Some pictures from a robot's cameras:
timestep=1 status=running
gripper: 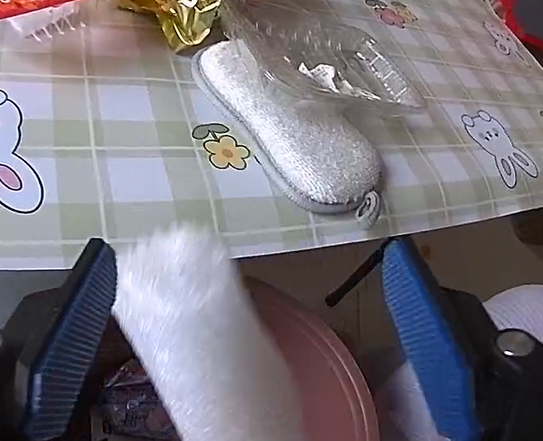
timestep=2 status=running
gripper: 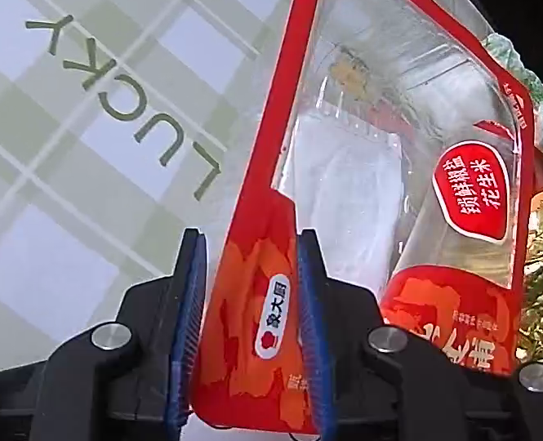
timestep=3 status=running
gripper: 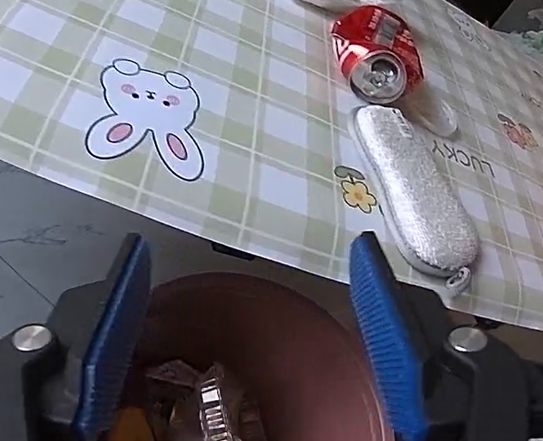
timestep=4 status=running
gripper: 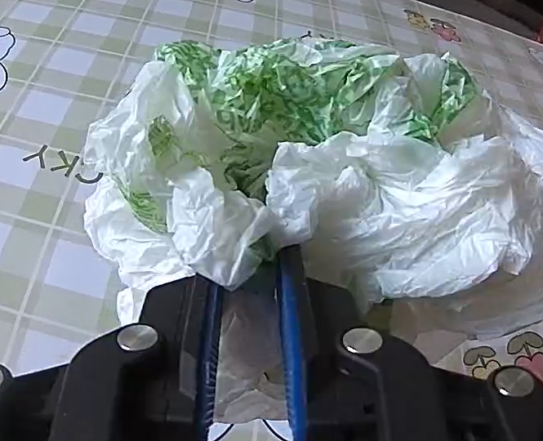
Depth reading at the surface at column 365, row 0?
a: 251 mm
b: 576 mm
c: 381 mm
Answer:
b: 576 mm
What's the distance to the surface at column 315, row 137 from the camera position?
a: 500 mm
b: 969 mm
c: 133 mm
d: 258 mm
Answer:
c: 133 mm
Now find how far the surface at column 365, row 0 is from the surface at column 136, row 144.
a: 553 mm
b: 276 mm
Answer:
a: 553 mm
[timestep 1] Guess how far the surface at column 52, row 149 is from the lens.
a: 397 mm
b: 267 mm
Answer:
b: 267 mm
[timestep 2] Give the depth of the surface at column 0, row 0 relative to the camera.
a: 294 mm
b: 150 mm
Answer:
b: 150 mm
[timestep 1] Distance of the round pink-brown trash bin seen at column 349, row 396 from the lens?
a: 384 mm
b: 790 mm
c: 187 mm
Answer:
a: 384 mm
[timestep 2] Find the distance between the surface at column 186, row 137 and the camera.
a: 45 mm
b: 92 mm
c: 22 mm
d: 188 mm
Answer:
d: 188 mm
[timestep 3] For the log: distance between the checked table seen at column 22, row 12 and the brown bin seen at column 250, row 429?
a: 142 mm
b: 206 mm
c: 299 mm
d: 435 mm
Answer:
d: 435 mm
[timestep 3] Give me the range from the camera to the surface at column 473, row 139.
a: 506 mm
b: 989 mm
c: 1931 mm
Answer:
a: 506 mm
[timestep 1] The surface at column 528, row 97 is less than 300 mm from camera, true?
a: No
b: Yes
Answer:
a: No
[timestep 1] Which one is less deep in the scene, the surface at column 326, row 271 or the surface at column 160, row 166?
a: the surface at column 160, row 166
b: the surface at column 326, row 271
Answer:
a: the surface at column 160, row 166
